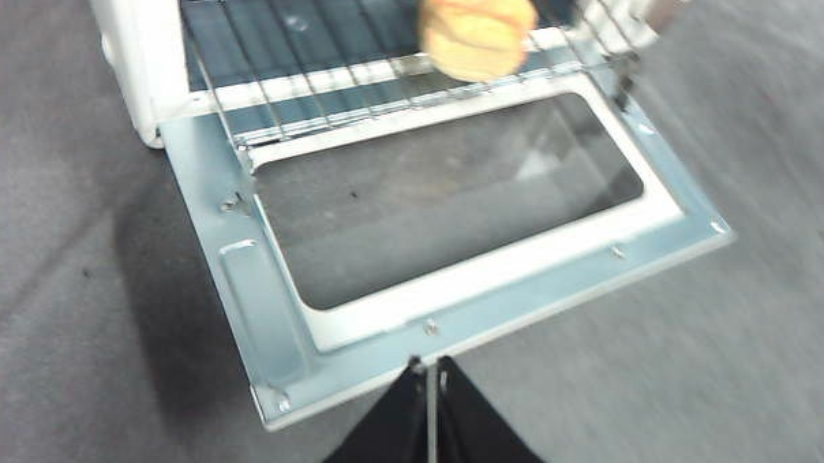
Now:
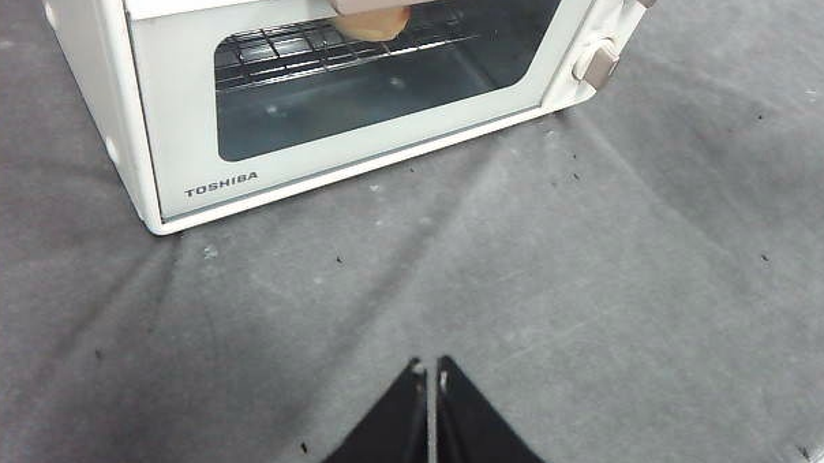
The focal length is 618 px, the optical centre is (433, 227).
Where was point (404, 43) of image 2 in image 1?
out of view
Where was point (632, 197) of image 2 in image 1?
[683, 157]
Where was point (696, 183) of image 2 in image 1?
[756, 148]
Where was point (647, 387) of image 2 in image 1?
[680, 364]
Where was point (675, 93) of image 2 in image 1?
[742, 47]
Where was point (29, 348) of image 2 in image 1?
[11, 260]
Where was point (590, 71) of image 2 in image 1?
[650, 10]
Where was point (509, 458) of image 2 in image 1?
on the gripper
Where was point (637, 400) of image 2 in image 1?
[668, 378]
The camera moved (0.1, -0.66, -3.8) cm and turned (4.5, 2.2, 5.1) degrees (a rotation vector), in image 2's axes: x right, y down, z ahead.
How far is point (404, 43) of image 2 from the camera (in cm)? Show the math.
In image 1: out of view, so can't triangulate
Depth: about 50.2 cm
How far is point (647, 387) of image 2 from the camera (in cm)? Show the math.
In image 1: (680, 364)
Lens distortion: small
Without the rotation = (680, 364) rotated by (-4.5, -2.2, -5.1) degrees = (671, 392)
Disparity in x = 671 - 647 = 24 px
Pixels from centre = 671 - 433 = 238 px
Depth = (focal length * move right - pixels from centre * move ahead) / disparity = (618 * 0.1 - 238 * (-3.8)) / 24 = (61.8 - (-904.4)) / 24 = 966.2 / 24 = 40.3 cm
